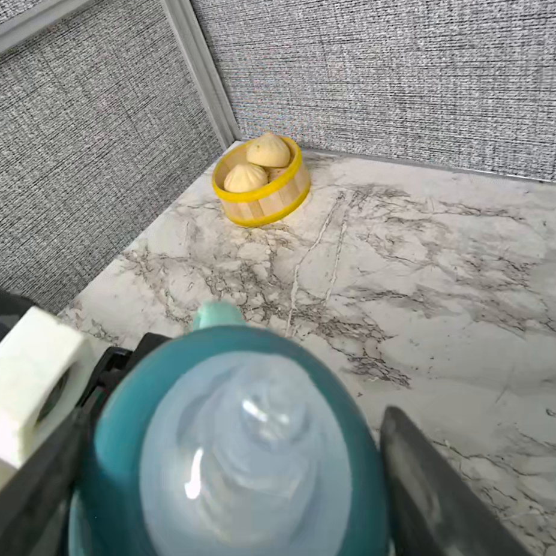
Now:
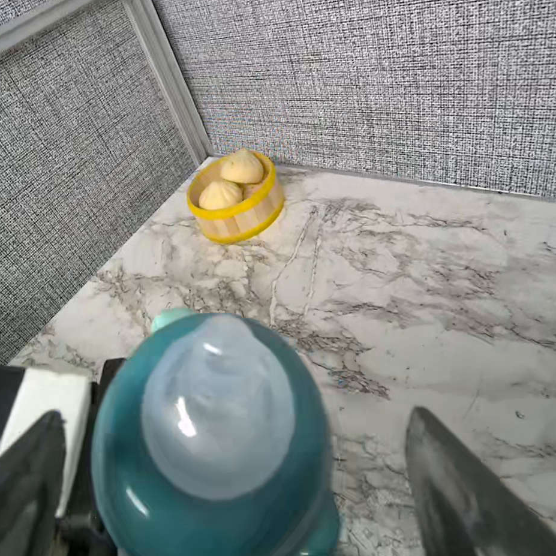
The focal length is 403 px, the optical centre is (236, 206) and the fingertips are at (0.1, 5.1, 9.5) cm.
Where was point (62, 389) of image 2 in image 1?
[58, 335]
